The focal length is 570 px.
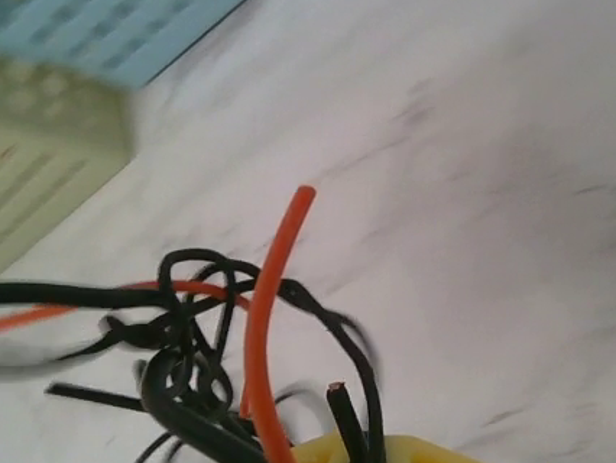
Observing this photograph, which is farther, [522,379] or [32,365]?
[32,365]

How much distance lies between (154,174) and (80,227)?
0.064 metres

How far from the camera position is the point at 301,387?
0.677ft

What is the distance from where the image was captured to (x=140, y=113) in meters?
0.293

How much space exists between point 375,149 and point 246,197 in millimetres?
63

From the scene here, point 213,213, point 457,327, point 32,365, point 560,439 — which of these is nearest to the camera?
point 560,439

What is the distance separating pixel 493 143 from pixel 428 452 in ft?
0.381

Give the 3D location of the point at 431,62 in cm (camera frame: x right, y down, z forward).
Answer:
(4.2, -5.7, 19.0)

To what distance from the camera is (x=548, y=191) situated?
159mm

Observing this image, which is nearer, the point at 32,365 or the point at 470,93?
the point at 470,93

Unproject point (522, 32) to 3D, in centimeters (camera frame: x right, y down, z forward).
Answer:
(6.6, -6.1, 17.0)

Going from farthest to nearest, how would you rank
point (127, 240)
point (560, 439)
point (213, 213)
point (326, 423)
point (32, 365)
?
point (32, 365) > point (127, 240) > point (213, 213) > point (326, 423) > point (560, 439)

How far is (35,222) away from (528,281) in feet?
0.849

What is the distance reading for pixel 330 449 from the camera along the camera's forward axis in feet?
0.272

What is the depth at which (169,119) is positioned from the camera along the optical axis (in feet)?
0.909

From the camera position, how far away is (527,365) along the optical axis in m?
0.156

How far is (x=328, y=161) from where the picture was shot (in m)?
0.213

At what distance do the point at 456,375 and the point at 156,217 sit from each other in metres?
0.163

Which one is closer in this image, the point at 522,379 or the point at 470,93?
the point at 522,379

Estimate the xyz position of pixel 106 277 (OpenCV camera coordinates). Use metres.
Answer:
(-0.099, 0.023, 0.293)

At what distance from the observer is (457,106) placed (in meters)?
0.181

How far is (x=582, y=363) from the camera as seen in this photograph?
0.146 meters
